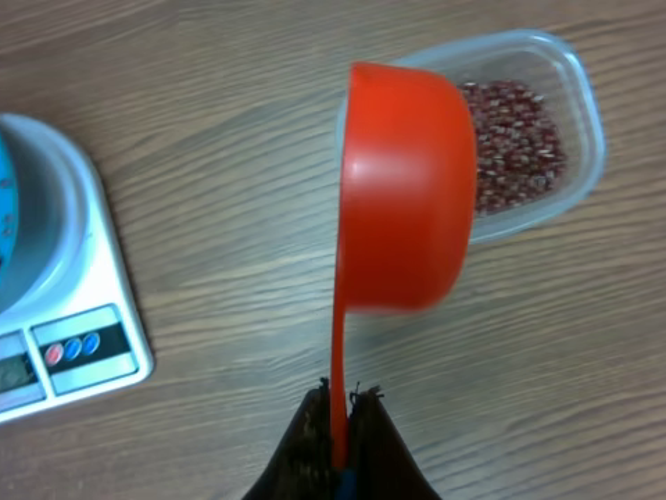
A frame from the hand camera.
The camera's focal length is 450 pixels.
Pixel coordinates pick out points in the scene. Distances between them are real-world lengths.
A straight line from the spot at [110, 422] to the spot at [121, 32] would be 30.6 centimeters long.
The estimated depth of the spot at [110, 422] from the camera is 35.6 centimeters.
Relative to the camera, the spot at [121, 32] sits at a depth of 35.9 centimeters.
